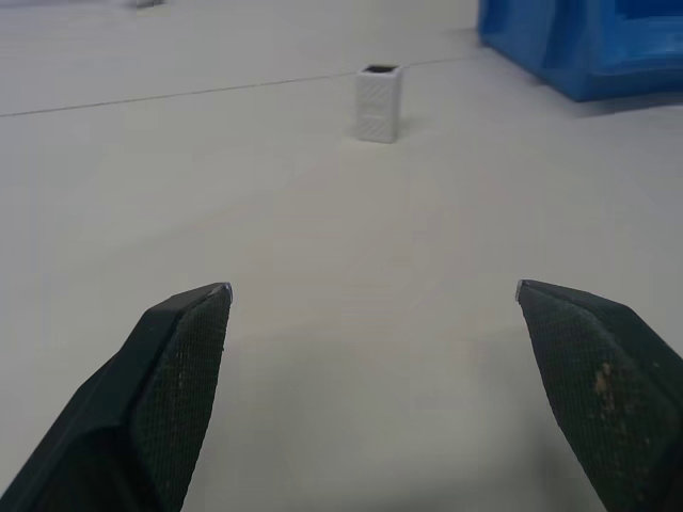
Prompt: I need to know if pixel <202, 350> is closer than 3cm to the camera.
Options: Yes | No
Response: No

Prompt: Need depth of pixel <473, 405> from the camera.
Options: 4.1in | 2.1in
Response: 4.1in

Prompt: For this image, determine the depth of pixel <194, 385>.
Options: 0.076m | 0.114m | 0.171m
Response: 0.076m

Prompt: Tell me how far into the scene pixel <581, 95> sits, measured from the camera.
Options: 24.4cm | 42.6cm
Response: 24.4cm

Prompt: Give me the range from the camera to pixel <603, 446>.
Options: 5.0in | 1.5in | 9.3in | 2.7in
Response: 2.7in

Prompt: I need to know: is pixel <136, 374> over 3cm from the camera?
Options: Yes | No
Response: Yes

